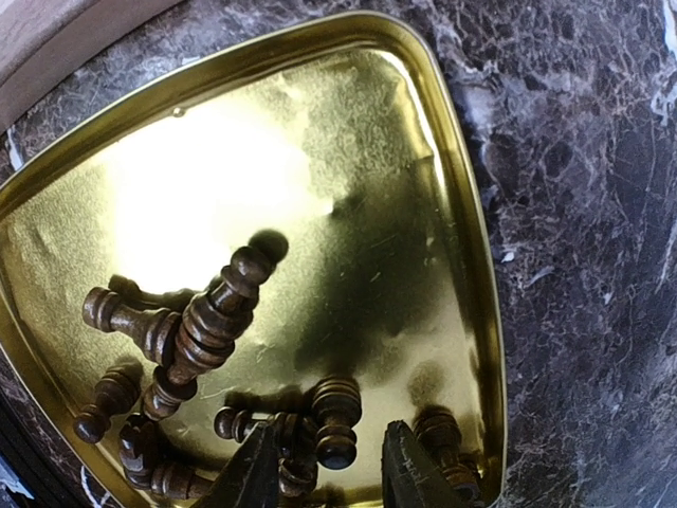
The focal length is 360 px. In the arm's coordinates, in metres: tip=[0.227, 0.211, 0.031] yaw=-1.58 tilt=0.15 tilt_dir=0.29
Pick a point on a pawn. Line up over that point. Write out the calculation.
Pawn: pixel (336, 401)
Spot straight below the gripper: (330, 439)
Error right in the picture: about 0.002 m
Error up in the picture: about 0.004 m
Picture right, in the arm's axes = (cos(yaw), sin(yaw)) = (cos(-1.58), sin(-1.58)) = (-0.009, -1.000)
Picture up, in the arm's axes = (-sin(yaw), cos(yaw)) = (1.000, -0.009)
Move = error right * picture right + error up * picture up = 0.002 * (-0.009, -1.000) + 0.004 * (1.000, -0.009) = (0.004, -0.002) m
Goal = tip + move = (0.227, 0.211) + (0.004, -0.002) = (0.231, 0.209) m
Distance to move = sqrt(0.004^2 + (-0.002)^2) = 0.004 m
Lined up before the move (within 0.02 m)? 0.004 < 0.02, so yes
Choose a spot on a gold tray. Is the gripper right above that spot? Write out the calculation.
Gold tray: pixel (315, 132)
Spot straight below the gripper: (330, 439)
Error right in the picture: about -0.004 m
Error up in the picture: about 0.081 m
Picture right, in the arm's axes = (cos(yaw), sin(yaw)) = (cos(-1.58), sin(-1.58)) = (-0.009, -1.000)
Picture up, in the arm's axes = (-sin(yaw), cos(yaw)) = (1.000, -0.009)
Move = error right * picture right + error up * picture up = -0.004 * (-0.009, -1.000) + 0.081 * (1.000, -0.009) = (0.081, 0.003) m
Goal = tip + move = (0.227, 0.211) + (0.081, 0.003) = (0.308, 0.214) m
Distance to move = sqrt(0.081^2 + 0.003^2) = 0.081 m
Lined up (within 0.02 m)? 0.081 >= 0.02, so no
